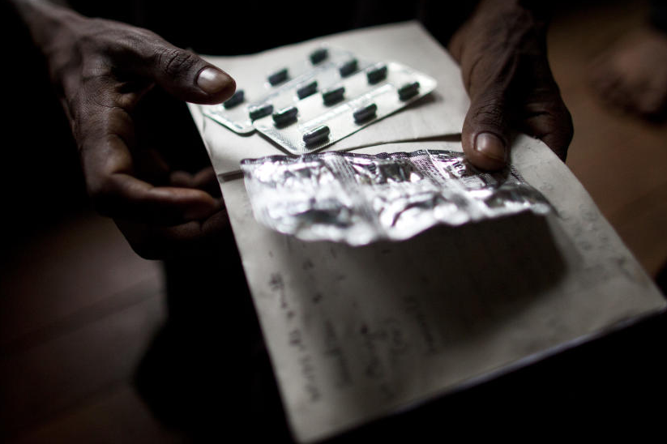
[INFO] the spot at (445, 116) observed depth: 30.6 cm
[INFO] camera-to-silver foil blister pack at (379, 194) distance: 24.3 cm
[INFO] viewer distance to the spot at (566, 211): 25.6 cm
